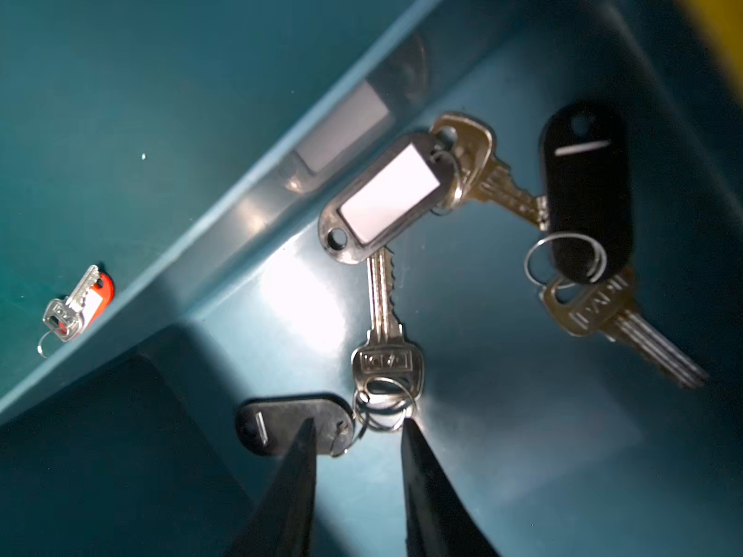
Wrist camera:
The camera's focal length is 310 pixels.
[request] How long is a straight line from the fingertips to the silver key near 387,362? Roughly is fine.
[reply] I'd put it at 3cm.
